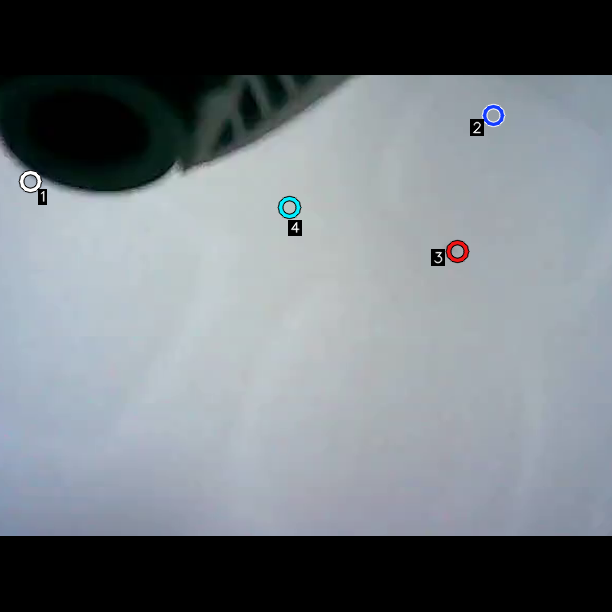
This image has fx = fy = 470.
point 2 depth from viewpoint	0.179 metres
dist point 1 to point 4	0.107 metres
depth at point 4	0.195 metres
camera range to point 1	0.192 metres
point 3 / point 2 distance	0.054 metres
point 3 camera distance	0.202 metres
